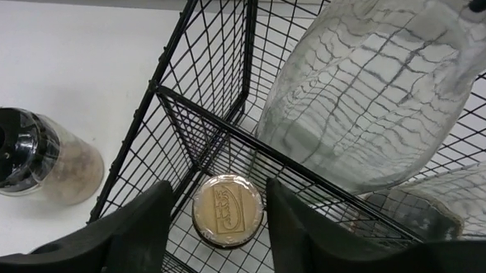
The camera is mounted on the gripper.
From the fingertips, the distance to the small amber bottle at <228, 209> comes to 26 millimeters.
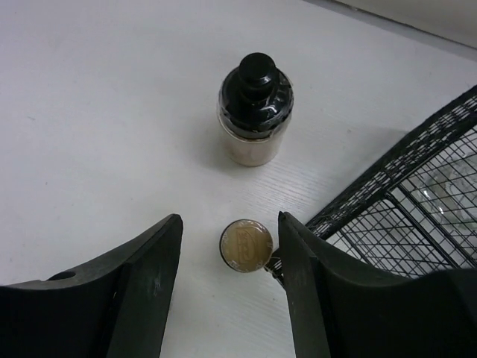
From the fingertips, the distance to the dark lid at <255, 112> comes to 98 millimeters.
